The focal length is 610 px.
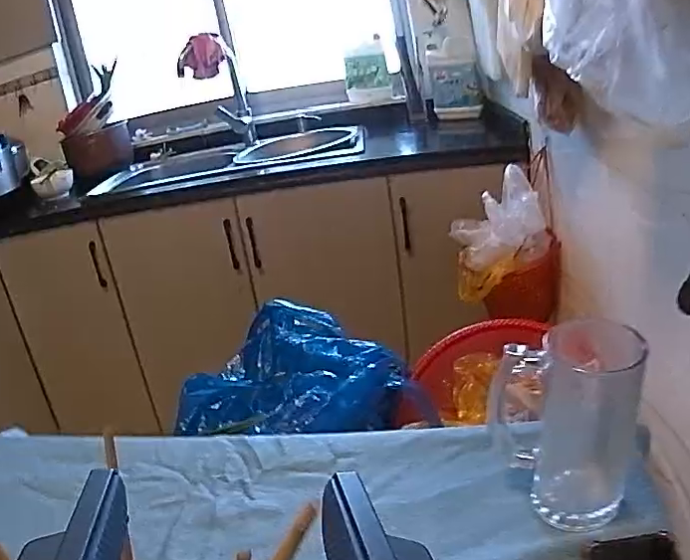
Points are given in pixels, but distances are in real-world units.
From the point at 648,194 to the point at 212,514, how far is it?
64.0 cm

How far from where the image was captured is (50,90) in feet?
6.055

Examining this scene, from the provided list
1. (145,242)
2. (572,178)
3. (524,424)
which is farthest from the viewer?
(145,242)

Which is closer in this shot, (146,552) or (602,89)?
(146,552)

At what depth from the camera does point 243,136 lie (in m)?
1.777

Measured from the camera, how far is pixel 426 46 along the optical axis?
166.4 cm

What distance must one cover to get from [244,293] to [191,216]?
0.235 m

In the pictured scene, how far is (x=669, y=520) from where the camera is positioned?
422mm

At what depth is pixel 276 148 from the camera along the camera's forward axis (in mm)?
1626

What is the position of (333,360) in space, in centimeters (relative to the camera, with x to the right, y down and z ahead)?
(-1.6, 11.4, 86.9)

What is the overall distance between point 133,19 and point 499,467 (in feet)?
6.286

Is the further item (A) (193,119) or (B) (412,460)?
(A) (193,119)

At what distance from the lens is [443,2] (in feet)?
5.230

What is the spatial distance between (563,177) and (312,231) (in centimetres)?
60.9

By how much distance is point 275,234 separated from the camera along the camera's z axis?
4.780 ft

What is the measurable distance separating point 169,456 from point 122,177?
1.283 metres

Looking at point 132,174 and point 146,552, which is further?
point 132,174

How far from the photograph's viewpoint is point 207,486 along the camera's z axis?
0.534 metres

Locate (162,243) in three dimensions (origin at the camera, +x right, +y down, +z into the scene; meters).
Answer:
(-0.451, -0.095, 1.479)

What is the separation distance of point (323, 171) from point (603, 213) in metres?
0.686

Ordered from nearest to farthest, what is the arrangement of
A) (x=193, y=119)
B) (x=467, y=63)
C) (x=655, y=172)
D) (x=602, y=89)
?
(x=602, y=89) → (x=655, y=172) → (x=467, y=63) → (x=193, y=119)

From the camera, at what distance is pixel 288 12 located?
6.077 feet

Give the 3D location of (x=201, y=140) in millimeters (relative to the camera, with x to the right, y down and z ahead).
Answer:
(-449, -454, 1903)
